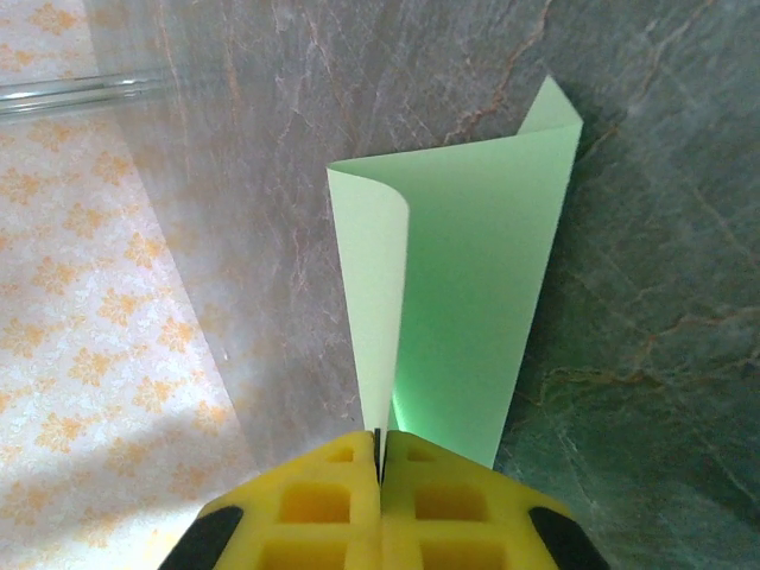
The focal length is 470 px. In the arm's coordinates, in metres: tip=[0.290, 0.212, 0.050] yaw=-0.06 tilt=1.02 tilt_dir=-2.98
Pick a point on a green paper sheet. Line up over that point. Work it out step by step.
Green paper sheet: at (444, 285)
Going straight down, the gripper lands at: (498, 392)
Offset right in the picture ≈ -0.016 m
Offset up in the picture ≈ 0.021 m
Picture right, in the arm's axes = (cos(yaw), sin(yaw)) = (cos(-0.06), sin(-0.06)) = (0.998, -0.060)
Picture up, in the arm's axes = (-sin(yaw), cos(yaw)) = (0.060, 0.998)
Move = offset right × picture right + offset up × picture up = -0.016 × (0.998, -0.060) + 0.021 × (0.060, 0.998) = (-0.015, 0.022) m
New position = tip + move = (0.290, 0.212) + (-0.015, 0.022) = (0.275, 0.234) m
Length of the move = √((-0.015)² + 0.022²) = 0.027 m
Lined up before moving (within 0.02 m)? 0.027 ≥ 0.02, so no
